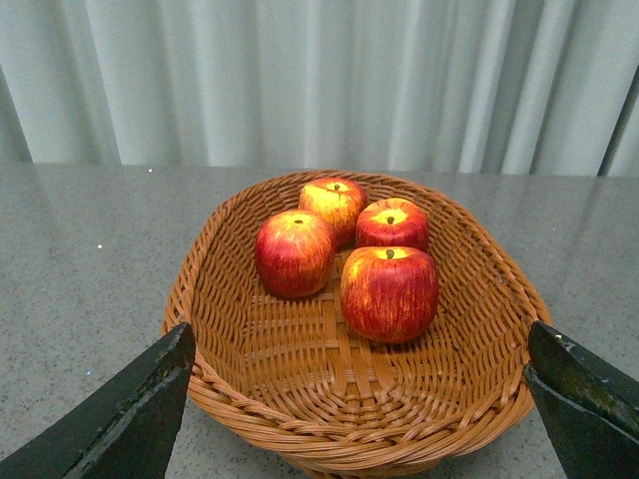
Prompt: In the direction the gripper is pointing, how far off is the apple basket at (349, 406)?
(A) 3.4 inches
(B) 1.7 inches
(C) 7.0 inches
(D) 0.8 inches
Response: (A)

Prompt: In the wrist cam, what up/down offset separates the end effector's pointing axis from the apple basket at (349, 406)?
(A) down 5.6 inches
(B) up 5.6 inches
Response: (A)

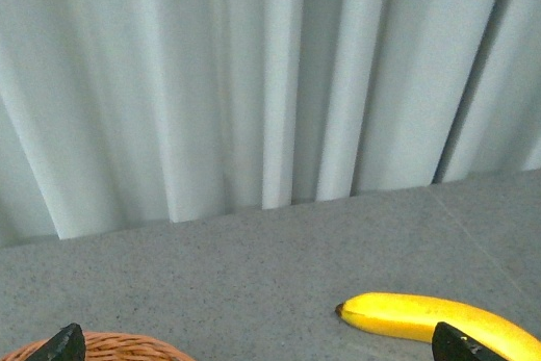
Prompt: In the direction the gripper is pointing, how far off is the banana at (390, 314)?
(A) 12.9 inches
(B) 8.2 inches
Response: (B)

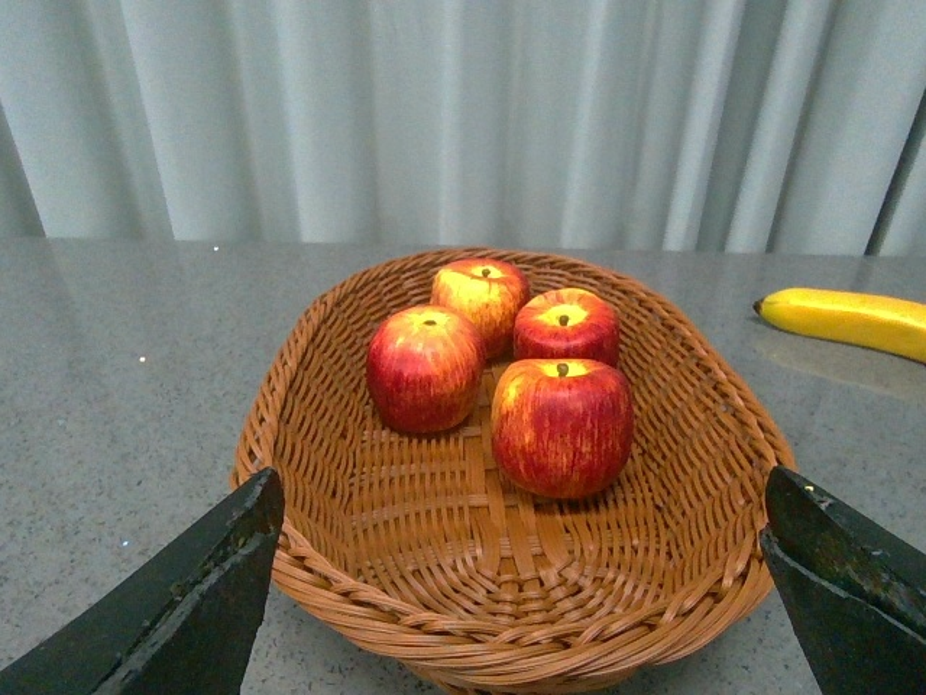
Prompt: In the direction the gripper is pointing, how far off is the apple basket at (473, 579)?
(A) 1.7 inches
(B) 3.6 inches
Response: (B)

